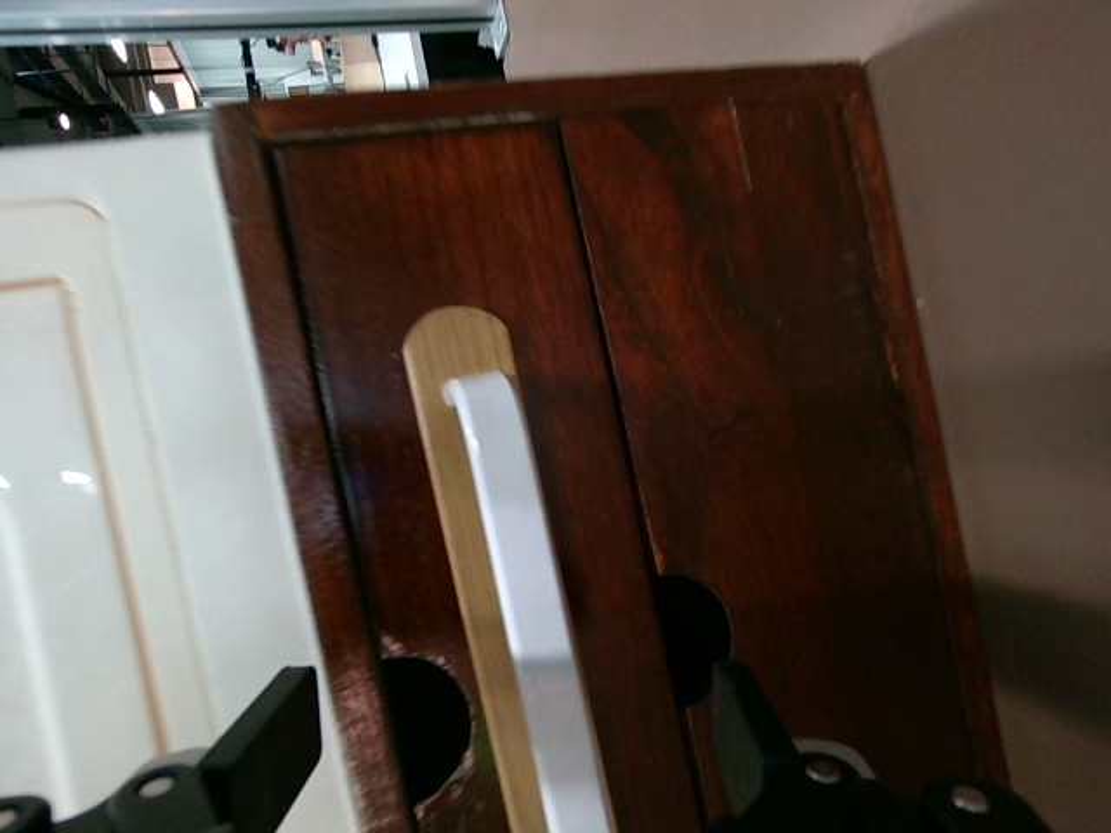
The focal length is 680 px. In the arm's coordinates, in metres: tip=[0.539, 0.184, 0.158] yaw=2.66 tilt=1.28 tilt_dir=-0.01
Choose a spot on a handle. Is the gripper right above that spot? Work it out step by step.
Handle: at (514, 521)
Spot straight below the gripper: (992, 498)
Error right in the picture: about -0.008 m
Error up in the picture: about 0.031 m (measured parallel to the ground, though from here the point appears below the landing spot)
Picture right, in the arm's axes = (cos(yaw), sin(yaw)) = (cos(2.66), sin(2.66)) = (-0.886, 0.463)
Picture up, in the arm's axes = (-sin(yaw), cos(yaw)) = (-0.463, -0.886)
Move = error right * picture right + error up * picture up = -0.008 * (-0.886, 0.463) + 0.031 * (-0.463, -0.886) = (-0.007, -0.031) m
Goal = tip + move = (0.539, 0.184) + (-0.007, -0.031) = (0.532, 0.153) m
Length of the move = sqrt((-0.007)^2 + (-0.031)^2) = 0.032 m
Lined up (within 0.02 m)? 0.032 >= 0.02, so no
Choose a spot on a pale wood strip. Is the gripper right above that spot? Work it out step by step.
Pale wood strip: at (457, 347)
Spot straight below the gripper: (992, 498)
Error right in the picture: about -0.056 m
Error up in the picture: about 0.051 m
Picture right, in the arm's axes = (cos(yaw), sin(yaw)) = (cos(2.66), sin(2.66)) = (-0.886, 0.463)
Picture up, in the arm's axes = (-sin(yaw), cos(yaw)) = (-0.463, -0.886)
Move = error right * picture right + error up * picture up = -0.056 * (-0.886, 0.463) + 0.051 * (-0.463, -0.886) = (0.026, -0.071) m
Goal = tip + move = (0.539, 0.184) + (0.026, -0.071) = (0.565, 0.113) m
Length of the move = sqrt(0.026^2 + (-0.071)^2) = 0.076 m
Lined up (within 0.02 m)? 0.076 >= 0.02, so no
